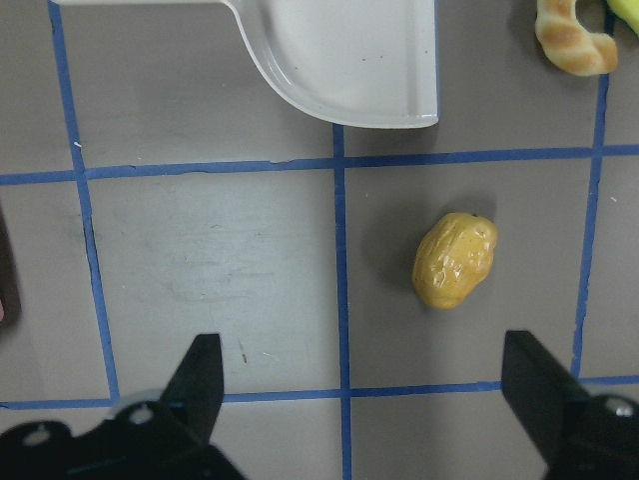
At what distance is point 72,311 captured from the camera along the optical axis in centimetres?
44.3

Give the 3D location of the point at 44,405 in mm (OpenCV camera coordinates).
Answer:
(-278, 165, 457)

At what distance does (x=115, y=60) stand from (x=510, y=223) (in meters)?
0.392

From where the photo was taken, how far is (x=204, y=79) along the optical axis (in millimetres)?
414

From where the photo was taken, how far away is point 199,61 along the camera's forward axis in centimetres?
41.2

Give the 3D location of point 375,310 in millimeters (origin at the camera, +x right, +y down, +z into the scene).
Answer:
(50, 69, 447)

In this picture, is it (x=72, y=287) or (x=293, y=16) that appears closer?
(x=293, y=16)

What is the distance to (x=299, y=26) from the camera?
1.310 feet

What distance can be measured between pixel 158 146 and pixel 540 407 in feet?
1.281

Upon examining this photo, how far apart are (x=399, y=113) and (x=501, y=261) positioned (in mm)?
171

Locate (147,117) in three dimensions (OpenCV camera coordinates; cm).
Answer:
(-16.0, -11.0, 41.8)

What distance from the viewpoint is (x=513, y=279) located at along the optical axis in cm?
44.6

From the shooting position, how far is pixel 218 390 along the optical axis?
0.436ft

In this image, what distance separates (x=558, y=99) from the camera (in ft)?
1.392

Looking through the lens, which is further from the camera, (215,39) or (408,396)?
(408,396)

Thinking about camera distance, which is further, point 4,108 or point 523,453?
point 523,453

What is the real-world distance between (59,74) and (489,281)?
440mm

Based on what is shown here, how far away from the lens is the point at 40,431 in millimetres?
92

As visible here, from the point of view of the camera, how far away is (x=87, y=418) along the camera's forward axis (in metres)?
0.458

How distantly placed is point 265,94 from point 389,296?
0.725ft

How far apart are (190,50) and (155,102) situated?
0.183ft
